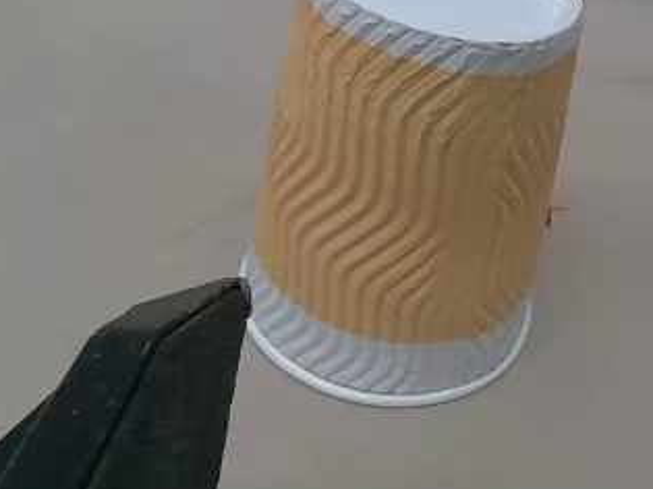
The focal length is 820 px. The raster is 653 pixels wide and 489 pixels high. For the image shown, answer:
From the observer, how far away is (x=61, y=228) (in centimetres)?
21.3

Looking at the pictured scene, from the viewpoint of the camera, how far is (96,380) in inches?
2.95

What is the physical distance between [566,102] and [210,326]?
10.5cm

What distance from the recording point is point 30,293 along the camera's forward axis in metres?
0.197

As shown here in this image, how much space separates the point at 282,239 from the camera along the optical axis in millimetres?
176

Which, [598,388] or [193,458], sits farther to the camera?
[598,388]

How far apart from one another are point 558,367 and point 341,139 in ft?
0.261

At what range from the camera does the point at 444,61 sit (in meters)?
0.143

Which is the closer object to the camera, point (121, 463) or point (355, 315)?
point (121, 463)

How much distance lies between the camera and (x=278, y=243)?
177mm

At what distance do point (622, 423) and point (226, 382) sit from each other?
4.59 inches

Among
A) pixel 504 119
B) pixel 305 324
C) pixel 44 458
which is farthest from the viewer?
pixel 305 324

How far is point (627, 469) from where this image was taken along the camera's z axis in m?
0.170

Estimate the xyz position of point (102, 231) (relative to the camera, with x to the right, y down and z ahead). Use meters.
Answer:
(-0.054, -0.003, 0.214)

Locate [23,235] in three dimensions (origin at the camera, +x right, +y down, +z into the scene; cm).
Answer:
(-7.2, -0.2, 21.1)

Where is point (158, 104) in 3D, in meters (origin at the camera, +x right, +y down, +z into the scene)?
(-0.049, -0.042, 0.256)

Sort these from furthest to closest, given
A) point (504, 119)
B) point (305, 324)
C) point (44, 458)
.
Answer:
point (305, 324) > point (504, 119) > point (44, 458)

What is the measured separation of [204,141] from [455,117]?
0.112 m

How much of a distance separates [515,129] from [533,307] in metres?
0.066

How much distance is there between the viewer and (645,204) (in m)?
0.241

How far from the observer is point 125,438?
71mm

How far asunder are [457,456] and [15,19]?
206 mm

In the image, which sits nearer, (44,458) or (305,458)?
(44,458)
